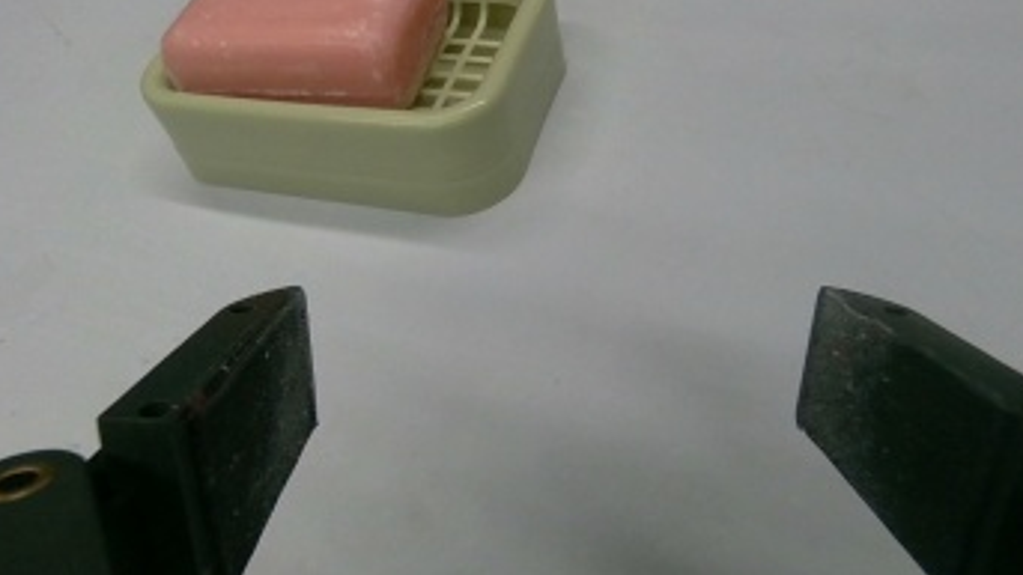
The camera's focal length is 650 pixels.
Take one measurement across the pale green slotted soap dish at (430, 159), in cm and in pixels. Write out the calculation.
Physical span ≈ 12.6 cm
Edge pixels: (196, 178), (558, 46)
Span in pixels = √((558 − 196)² + (178 − 46)²) = 385 px
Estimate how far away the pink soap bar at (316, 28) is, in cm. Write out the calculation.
Physical span ≈ 8.1 cm
Edge pixels: (171, 28), (442, 28)
Span in pixels = 442 − 171 = 271 px
Depth = focal length × physical span ÷ span in pixels = 650 × 8.1 ÷ 271 = 19.4 cm
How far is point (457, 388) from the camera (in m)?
0.160
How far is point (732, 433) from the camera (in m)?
0.143
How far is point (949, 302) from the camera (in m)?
0.153
